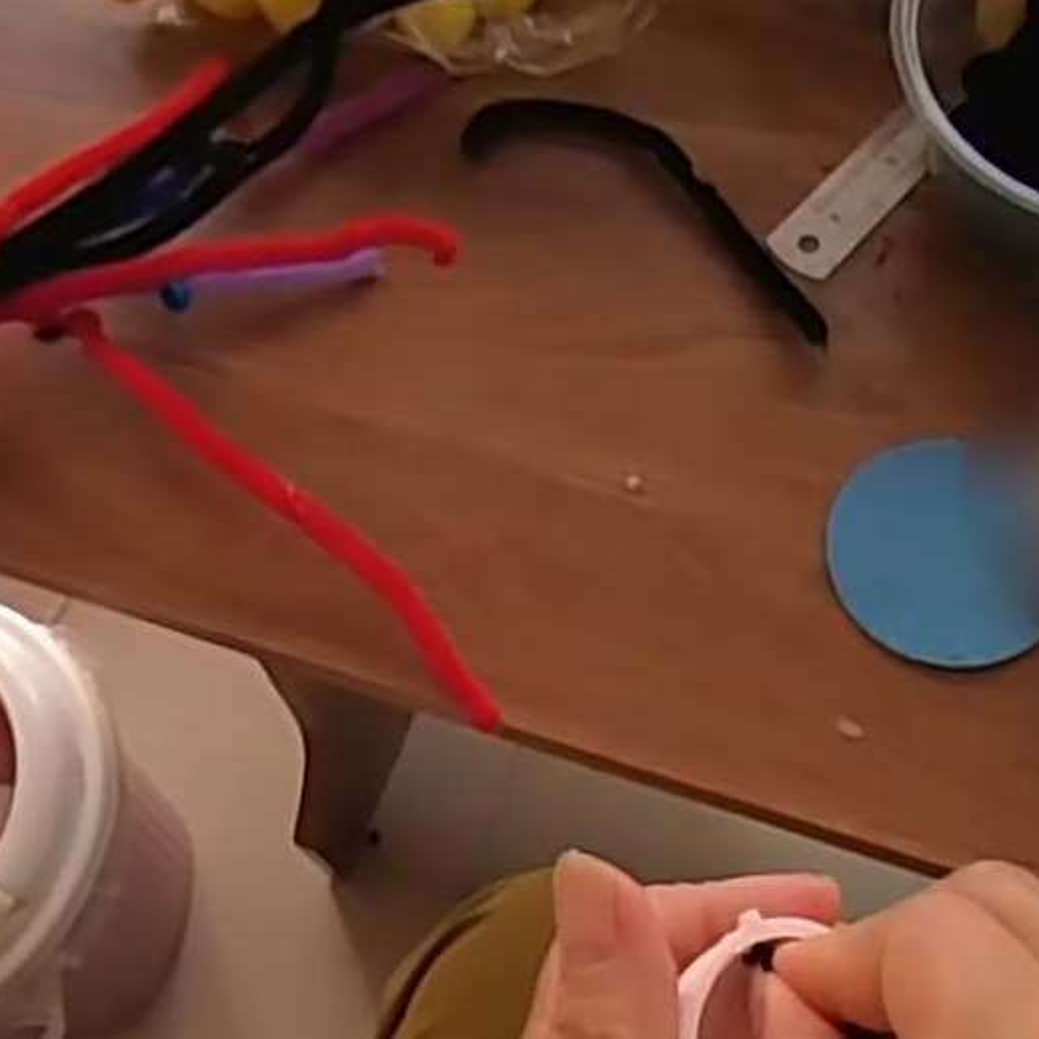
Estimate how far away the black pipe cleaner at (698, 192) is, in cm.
37.8
